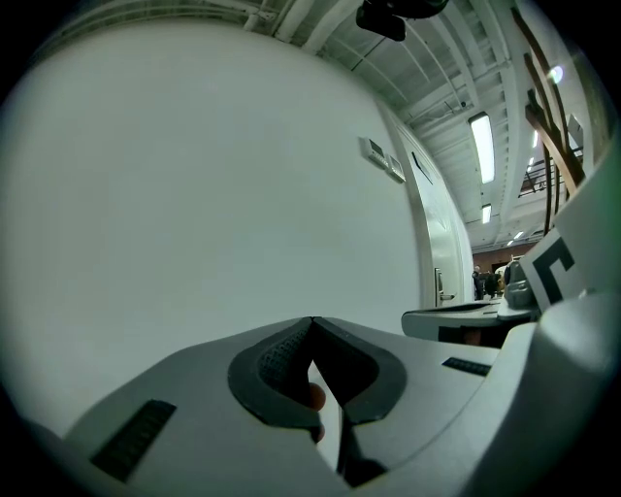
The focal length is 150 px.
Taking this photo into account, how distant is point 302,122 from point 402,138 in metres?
0.918

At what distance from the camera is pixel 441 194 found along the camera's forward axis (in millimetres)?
1063

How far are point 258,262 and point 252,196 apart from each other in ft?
0.305

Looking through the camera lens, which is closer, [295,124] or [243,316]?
[243,316]

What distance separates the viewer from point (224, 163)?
0.176 metres

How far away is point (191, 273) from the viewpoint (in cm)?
13.9

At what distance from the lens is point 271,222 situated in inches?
7.88

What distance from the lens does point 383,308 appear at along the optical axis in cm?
30.2

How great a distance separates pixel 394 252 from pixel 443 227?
3.031 feet

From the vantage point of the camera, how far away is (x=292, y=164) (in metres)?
0.237

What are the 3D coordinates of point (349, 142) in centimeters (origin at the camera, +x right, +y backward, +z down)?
(10.6, -35.2, -29.7)

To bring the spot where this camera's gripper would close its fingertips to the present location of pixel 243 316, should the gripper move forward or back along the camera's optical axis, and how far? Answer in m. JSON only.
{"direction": "forward", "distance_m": 0.050}

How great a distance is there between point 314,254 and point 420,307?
0.464m

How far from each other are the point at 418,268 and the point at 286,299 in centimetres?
48.0

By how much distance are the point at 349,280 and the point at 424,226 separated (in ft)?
1.515

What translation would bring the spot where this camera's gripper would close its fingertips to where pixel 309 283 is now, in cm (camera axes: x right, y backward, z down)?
(-1.2, -10.5, 0.0)

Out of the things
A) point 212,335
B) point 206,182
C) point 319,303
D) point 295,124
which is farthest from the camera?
point 295,124

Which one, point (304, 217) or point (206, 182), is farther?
point (304, 217)

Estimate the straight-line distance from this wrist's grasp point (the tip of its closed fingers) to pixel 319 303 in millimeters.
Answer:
113

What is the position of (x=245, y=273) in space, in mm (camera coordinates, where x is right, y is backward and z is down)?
(-82, -172, 31)

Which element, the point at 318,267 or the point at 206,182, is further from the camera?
the point at 318,267

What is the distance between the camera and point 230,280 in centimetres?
16.1

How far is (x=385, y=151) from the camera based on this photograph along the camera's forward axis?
18.64 inches

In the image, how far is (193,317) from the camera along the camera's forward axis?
0.428ft

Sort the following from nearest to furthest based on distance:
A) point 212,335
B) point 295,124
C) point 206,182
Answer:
point 212,335, point 206,182, point 295,124

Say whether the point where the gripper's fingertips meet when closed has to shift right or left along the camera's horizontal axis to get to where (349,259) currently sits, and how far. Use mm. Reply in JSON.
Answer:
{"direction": "right", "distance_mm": 62}

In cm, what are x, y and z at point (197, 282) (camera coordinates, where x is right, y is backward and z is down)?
(-13.1, -14.1, 4.0)
